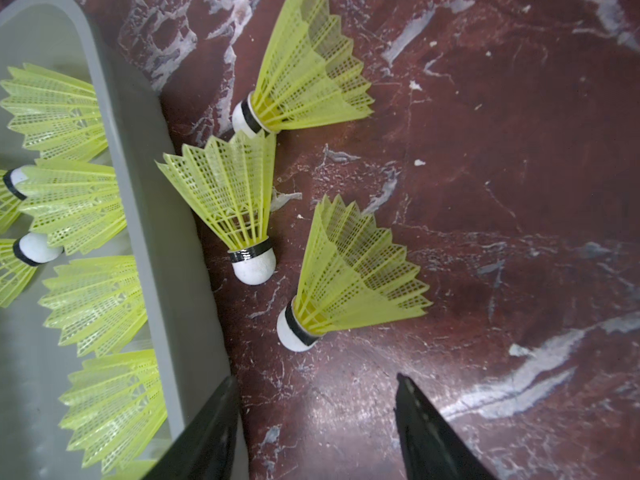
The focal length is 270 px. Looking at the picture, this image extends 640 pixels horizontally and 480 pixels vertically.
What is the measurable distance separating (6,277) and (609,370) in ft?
1.319

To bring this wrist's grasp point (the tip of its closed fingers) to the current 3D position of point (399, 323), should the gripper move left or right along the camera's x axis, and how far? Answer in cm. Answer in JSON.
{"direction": "right", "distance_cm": 4.5}

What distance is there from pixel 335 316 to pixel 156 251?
92 mm

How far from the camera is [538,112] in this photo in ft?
0.435

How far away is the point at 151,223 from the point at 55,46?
156mm

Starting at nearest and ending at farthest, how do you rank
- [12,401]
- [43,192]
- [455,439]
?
1. [455,439]
2. [43,192]
3. [12,401]

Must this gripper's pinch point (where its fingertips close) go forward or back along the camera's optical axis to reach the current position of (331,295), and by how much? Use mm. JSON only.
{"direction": "forward", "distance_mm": 18}

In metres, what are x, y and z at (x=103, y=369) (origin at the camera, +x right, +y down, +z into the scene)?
(-0.133, 0.074, 0.163)

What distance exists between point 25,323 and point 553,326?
16.15 inches

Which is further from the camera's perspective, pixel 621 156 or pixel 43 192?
pixel 43 192

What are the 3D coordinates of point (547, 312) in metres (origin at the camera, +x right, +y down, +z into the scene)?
(0.109, 0.032, 0.132)

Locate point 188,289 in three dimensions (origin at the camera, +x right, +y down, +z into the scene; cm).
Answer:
(-7.4, 2.6, 15.0)

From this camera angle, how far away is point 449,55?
0.475 feet

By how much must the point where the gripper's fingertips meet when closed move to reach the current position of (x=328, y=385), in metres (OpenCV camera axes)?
(0.006, 0.032, 0.068)

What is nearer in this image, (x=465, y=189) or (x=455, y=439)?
(x=455, y=439)

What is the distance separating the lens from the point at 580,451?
0.418 ft

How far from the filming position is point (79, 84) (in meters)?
0.179

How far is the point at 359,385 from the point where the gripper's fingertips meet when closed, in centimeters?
7.3

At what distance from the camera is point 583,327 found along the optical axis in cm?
12.7

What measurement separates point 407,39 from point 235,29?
11.8cm

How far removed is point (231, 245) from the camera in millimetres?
154

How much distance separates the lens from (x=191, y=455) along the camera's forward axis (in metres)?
0.063

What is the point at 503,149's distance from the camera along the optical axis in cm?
13.7

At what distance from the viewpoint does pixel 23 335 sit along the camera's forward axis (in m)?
0.250

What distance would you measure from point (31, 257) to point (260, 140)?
0.230 m

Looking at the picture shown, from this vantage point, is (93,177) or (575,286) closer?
(575,286)

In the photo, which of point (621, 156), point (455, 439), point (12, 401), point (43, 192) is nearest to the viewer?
point (455, 439)
